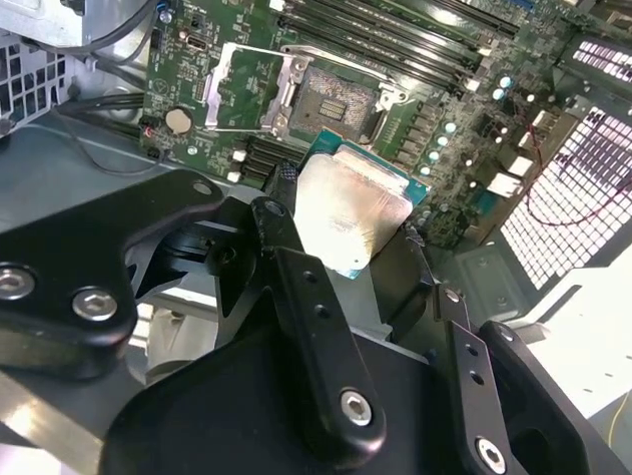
Question: Which is further off, point <279, 215> or point <390, 35>?
Answer: point <390, 35>

Question: Along the viewing direction, how far away is point <102, 247> in centimeters?
Answer: 7.3 cm

Question: what depth is point <394, 295> at
Measure in centimeters.
Answer: 13.2 cm

Question: Distance, point <279, 215> to point <390, 35> in centimeters?
Answer: 22.8 cm

Question: Guess how far point <298, 87> is from the lens. Measure in centimeters.
Answer: 30.1 cm

Question: closer one? point <200, 253> / point <152, 81>
Answer: point <200, 253>

